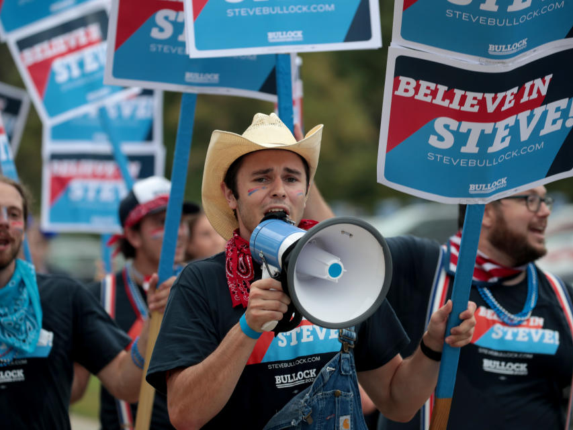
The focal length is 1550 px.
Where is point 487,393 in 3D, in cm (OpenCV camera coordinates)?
(89, 79, 690)

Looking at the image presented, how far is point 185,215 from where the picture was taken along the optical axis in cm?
1030

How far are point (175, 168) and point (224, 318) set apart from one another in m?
1.68

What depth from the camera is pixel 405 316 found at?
282 inches

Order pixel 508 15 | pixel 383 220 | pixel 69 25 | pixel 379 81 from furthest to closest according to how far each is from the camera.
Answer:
pixel 379 81 > pixel 383 220 > pixel 69 25 > pixel 508 15

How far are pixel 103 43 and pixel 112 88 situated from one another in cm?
38

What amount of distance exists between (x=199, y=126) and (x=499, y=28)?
37.4 meters

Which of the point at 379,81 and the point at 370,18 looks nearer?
the point at 370,18

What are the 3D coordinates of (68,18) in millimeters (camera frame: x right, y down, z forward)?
(-1530, -1381, 10905)

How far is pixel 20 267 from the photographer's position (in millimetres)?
7100

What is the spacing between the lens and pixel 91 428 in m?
14.8

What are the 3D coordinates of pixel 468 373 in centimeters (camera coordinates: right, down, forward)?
(81, 70, 690)

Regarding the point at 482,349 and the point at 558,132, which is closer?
the point at 558,132

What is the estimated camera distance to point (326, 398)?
4.86m

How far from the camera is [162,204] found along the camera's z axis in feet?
30.2

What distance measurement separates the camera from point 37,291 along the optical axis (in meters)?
7.07

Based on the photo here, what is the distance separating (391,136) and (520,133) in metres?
0.44

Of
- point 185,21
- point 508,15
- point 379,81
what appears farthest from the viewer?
point 379,81

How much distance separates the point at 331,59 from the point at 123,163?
118 ft

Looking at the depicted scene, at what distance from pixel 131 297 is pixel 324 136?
34232mm

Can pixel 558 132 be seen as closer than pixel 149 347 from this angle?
Yes

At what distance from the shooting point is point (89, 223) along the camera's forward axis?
515 inches

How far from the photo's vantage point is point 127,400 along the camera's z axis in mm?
6988
